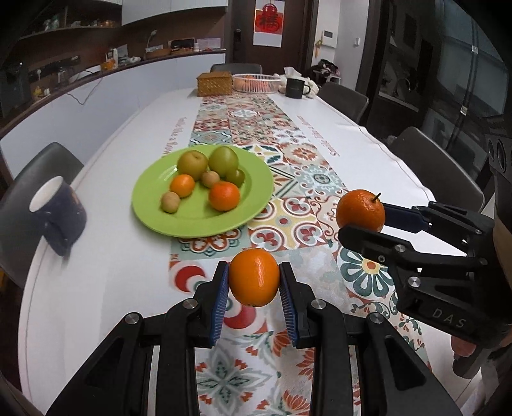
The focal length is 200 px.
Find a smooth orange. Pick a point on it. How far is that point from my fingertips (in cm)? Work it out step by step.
Where the fingertips would meet: at (253, 268), depth ≈ 13.1 cm
Smooth orange: at (253, 275), depth ≈ 10.1 cm
Forward = object depth - fingertip depth = 10.1 - 13.1 = -3.0 cm
Right of the fingertips ≈ 0.0 cm
Down from the fingertips ≈ -0.5 cm
Straight-line distance = √(forward² + right² + down²) = √((-3.0)² + 0.0² + (-0.5)²) = 3.0 cm
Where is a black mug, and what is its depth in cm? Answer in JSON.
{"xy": [294, 84], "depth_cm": 73.9}
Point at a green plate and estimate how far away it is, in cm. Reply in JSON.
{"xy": [194, 220], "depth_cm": 24.0}
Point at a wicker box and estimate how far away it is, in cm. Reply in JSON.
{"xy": [210, 83], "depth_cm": 70.2}
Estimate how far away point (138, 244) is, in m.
0.22
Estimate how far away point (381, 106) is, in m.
1.50
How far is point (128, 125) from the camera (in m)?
0.52
